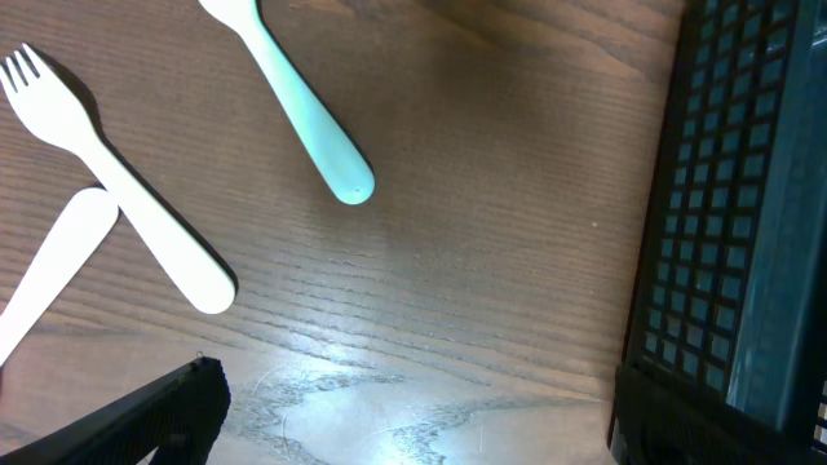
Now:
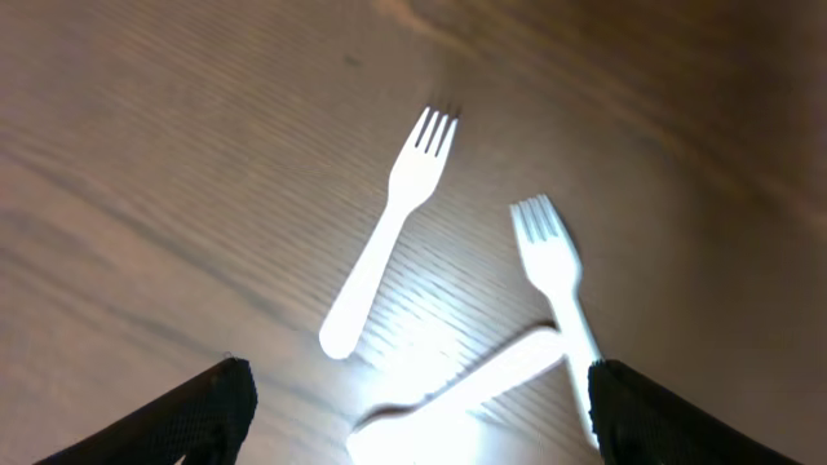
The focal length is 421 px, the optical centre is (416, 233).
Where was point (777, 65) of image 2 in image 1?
out of view
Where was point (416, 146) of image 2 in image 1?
out of view
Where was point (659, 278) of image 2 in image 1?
[183, 98]
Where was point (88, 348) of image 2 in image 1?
out of view
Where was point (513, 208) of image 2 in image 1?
out of view
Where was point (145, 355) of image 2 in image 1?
out of view
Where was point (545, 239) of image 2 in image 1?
[34, 88]
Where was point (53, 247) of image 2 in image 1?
out of view
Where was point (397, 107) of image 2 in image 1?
out of view
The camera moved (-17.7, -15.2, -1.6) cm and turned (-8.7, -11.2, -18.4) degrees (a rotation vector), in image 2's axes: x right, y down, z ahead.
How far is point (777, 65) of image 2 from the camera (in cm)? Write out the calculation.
In image 1: out of view, so can't triangulate
Estimated depth ≈ 20.1 cm
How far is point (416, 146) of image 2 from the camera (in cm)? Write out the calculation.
In image 1: out of view, so can't triangulate
Estimated depth ≈ 23.4 cm
